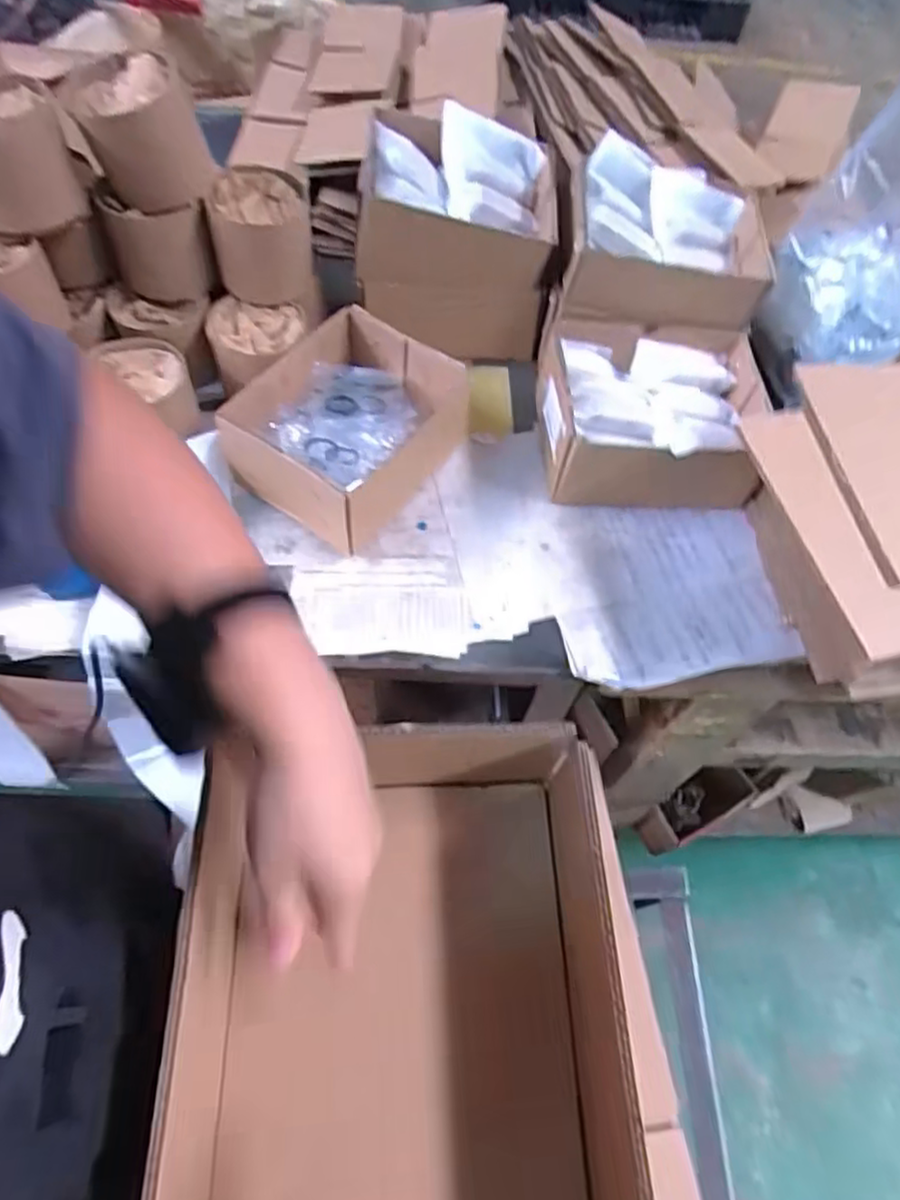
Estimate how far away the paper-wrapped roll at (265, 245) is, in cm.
67.0
